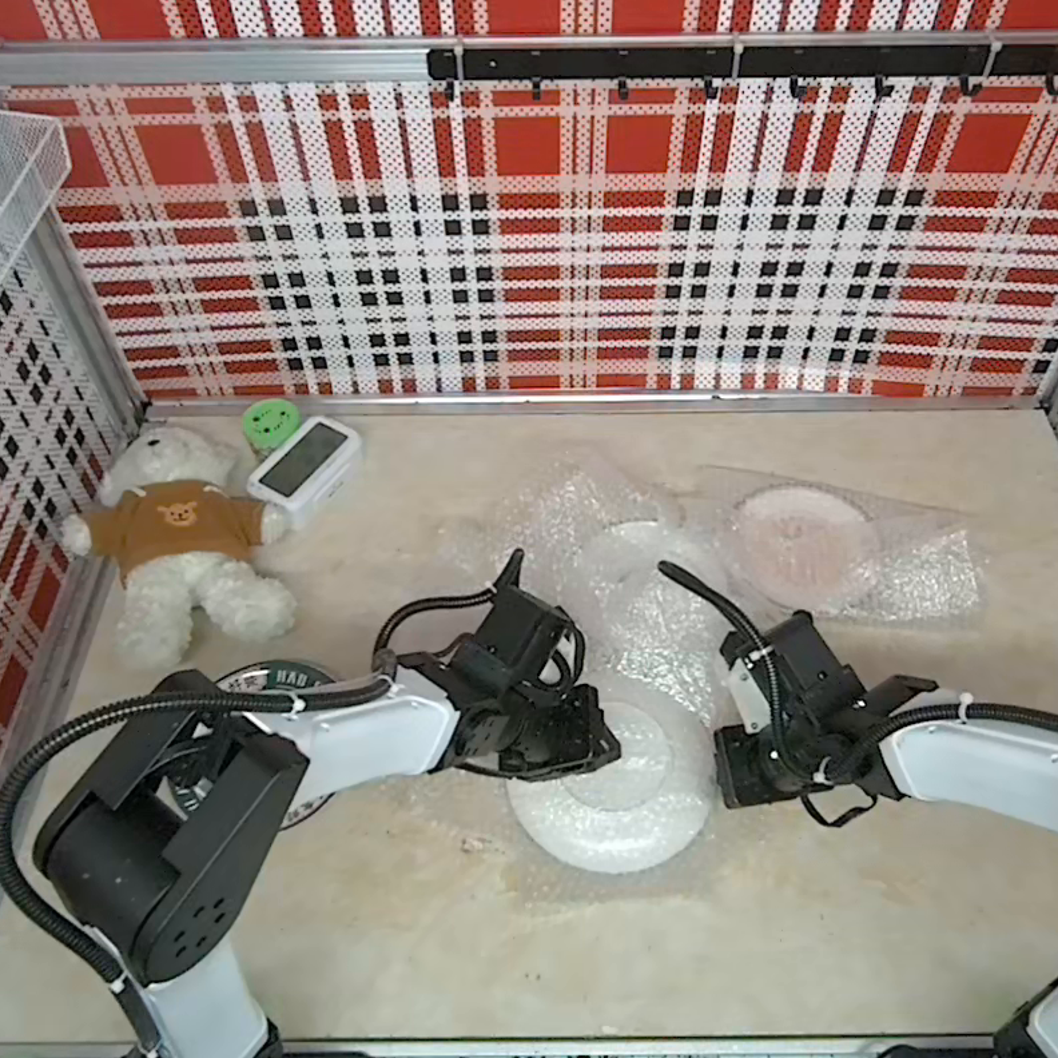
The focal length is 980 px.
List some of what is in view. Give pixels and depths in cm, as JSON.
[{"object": "beige teddy bear", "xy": [189, 540], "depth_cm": 103.0}, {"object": "black hook rail", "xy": [708, 70], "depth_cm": 89.4}, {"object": "pink plate in wrap", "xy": [804, 548], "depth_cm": 108.5}, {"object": "white green small device", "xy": [294, 478], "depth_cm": 110.0}]
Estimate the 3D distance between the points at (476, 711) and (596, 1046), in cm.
31.5
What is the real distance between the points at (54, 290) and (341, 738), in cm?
78.0
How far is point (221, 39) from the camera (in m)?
0.914
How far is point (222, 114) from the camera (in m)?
0.975
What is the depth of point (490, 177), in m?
1.043
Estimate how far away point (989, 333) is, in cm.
121.1
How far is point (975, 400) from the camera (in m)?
1.263
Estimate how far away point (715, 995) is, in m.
0.806
